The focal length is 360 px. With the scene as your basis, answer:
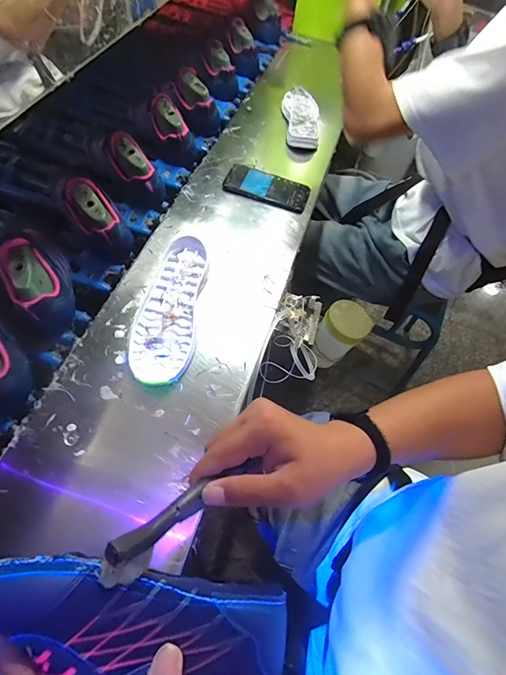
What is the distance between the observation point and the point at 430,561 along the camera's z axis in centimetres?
33.1

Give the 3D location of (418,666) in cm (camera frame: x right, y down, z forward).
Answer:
(12.8, 25.4, 28.5)

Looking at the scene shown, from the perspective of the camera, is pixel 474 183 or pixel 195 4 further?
pixel 195 4

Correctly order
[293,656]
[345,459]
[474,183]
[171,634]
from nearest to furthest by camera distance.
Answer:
1. [171,634]
2. [345,459]
3. [293,656]
4. [474,183]

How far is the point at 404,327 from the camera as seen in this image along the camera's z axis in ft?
4.52

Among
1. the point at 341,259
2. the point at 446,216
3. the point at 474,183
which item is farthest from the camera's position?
the point at 341,259

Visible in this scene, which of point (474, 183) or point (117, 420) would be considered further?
point (474, 183)

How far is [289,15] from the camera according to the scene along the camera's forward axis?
3.375 feet

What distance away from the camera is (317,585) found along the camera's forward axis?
1.357ft

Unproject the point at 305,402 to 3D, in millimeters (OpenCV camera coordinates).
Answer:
(179, 220, 1237)

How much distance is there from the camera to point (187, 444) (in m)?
0.45

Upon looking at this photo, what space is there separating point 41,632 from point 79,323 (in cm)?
40.7

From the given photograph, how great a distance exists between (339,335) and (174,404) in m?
0.28

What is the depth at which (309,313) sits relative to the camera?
0.62 metres

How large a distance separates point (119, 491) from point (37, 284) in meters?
0.29

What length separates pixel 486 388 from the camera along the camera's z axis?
0.36 m

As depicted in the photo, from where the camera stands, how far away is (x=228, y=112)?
860mm

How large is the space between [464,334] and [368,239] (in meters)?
0.86

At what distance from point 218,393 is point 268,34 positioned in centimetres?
110.9

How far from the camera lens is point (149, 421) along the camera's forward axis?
45.5 centimetres

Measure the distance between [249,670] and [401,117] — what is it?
63.7 cm

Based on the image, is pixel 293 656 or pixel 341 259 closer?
pixel 293 656

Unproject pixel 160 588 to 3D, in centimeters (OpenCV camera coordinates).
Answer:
(-6.1, 16.4, 24.1)
